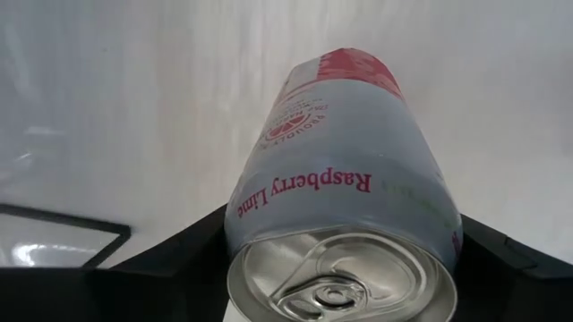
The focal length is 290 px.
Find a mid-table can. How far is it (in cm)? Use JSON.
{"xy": [343, 223], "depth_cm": 6.2}
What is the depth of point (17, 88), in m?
0.240
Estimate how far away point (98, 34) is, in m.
0.213
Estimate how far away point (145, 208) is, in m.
0.264
